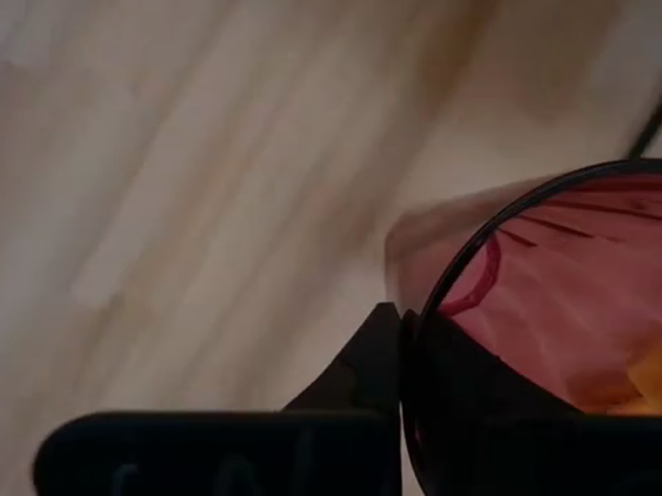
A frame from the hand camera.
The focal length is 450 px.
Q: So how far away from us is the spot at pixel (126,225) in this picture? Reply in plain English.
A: Seen from the camera, the spot at pixel (126,225) lies at a depth of 28.2 cm.
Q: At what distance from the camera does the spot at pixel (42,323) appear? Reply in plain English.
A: The distance from the camera to the spot at pixel (42,323) is 28.5 cm.
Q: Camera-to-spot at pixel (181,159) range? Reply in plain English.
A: Measured from the camera, the spot at pixel (181,159) is 27.9 cm away.
